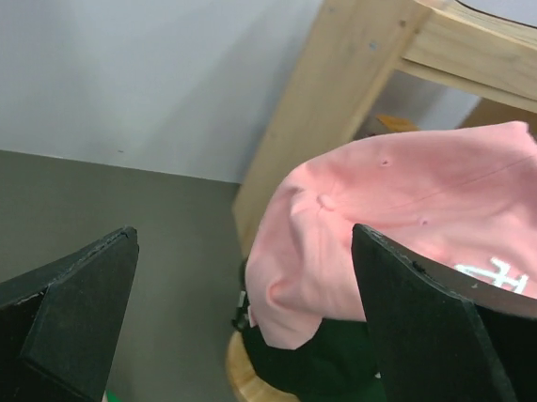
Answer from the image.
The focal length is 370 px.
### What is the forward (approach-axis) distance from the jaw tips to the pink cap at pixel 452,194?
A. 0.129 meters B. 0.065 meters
B

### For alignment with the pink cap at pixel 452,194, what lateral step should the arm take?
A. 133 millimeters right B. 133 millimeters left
A

